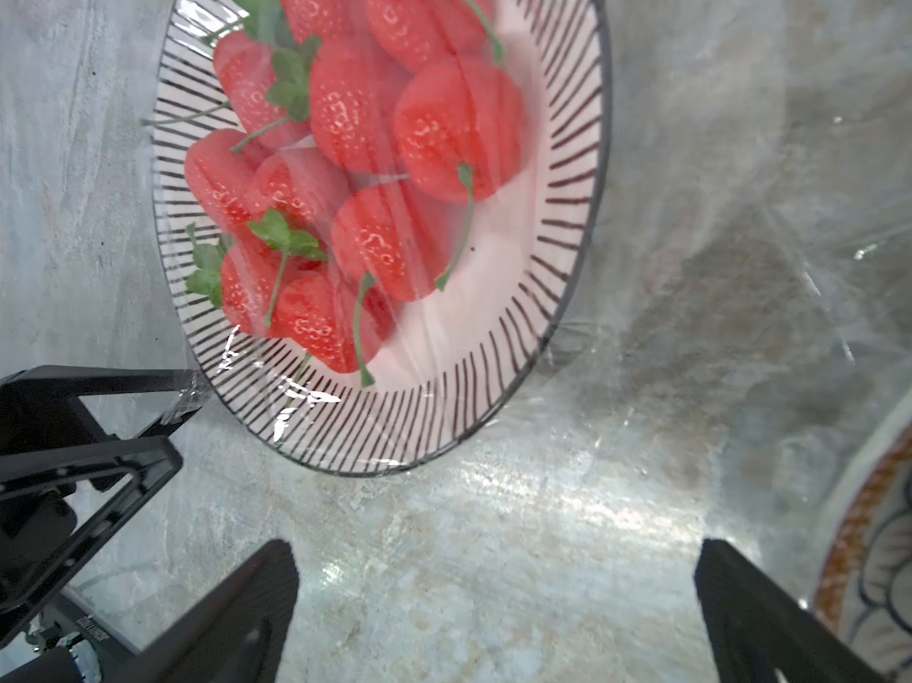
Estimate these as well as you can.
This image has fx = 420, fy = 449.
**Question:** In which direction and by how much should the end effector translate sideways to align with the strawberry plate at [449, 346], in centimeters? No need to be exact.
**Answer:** Left by 2 cm

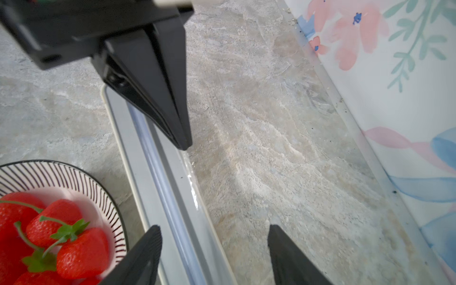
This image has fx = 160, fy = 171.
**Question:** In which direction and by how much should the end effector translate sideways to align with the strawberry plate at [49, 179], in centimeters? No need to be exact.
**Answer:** Left by 18 cm

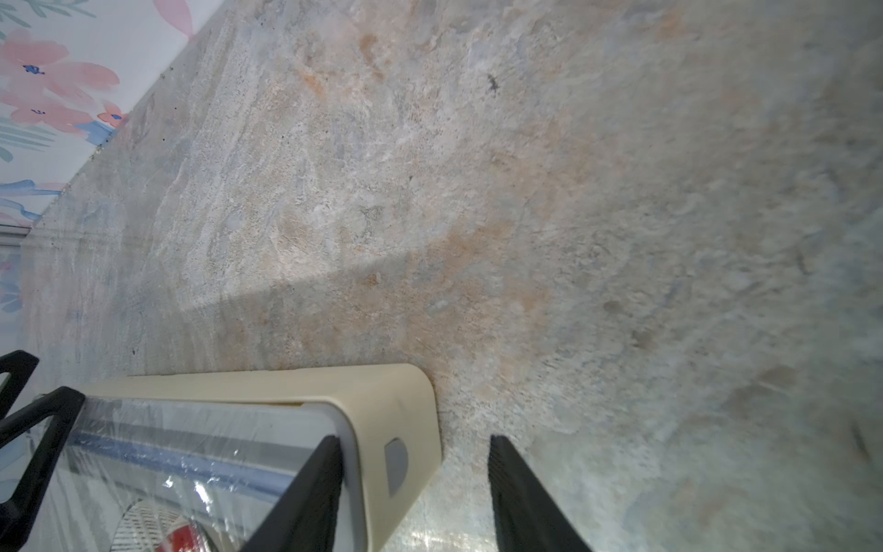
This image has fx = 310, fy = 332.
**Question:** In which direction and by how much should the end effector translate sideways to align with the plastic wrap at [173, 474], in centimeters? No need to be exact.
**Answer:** Left by 12 cm

